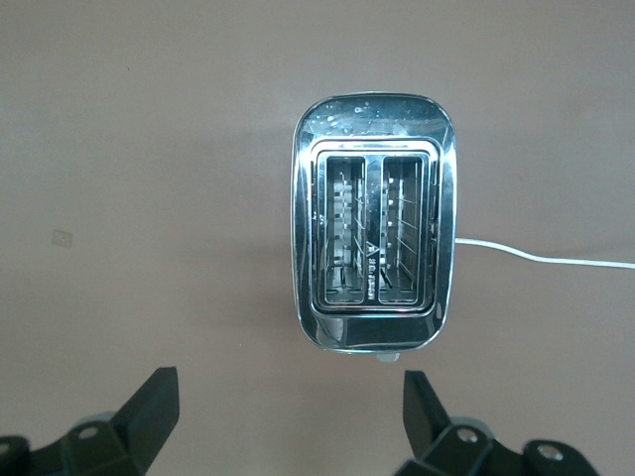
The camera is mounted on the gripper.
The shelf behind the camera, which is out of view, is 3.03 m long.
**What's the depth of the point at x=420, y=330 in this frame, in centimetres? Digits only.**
37.5

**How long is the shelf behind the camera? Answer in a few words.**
3.03 m

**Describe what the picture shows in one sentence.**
A shiny silver two-slot toaster with a white cord sits on a plain greyish-beige surface, with two black gripper fingers at the bottom edge of the view.

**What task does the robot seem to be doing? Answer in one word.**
Grasping

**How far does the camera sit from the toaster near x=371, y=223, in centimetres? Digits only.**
36.3

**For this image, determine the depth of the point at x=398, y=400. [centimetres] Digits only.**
58.0

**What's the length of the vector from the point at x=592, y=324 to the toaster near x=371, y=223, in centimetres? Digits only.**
42.1

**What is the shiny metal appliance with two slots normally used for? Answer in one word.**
Toasting

